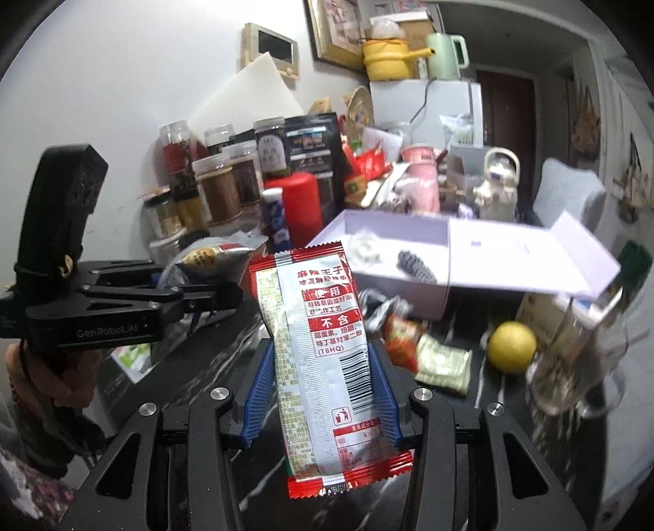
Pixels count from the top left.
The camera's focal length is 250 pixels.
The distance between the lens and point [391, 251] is 462mm.
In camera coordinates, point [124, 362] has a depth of 292mm.
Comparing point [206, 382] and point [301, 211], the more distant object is point [301, 211].
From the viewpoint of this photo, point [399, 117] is 926mm away.
